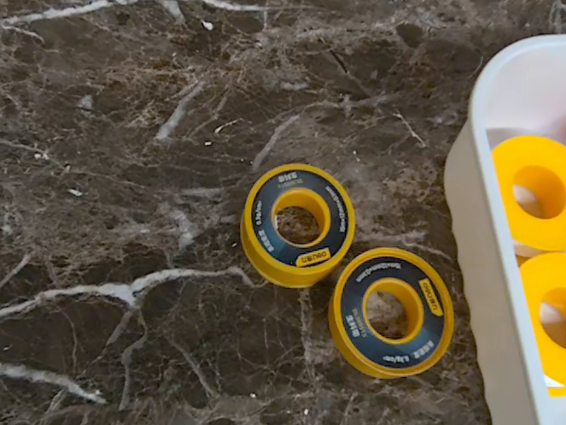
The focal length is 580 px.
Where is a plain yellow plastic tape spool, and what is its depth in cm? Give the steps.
Pixel: (533, 162)
Endpoints: (537, 137), (564, 250)
Span in pixels = √((564 − 537)² + (250 − 137)²) = 116 px
Physical span ≈ 5.5 cm
Depth = focal length × physical span ÷ span in pixels = 580 × 5.5 ÷ 116 = 27.5 cm
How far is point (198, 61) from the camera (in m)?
0.329
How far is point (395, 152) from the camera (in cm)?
31.7
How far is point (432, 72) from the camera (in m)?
0.339
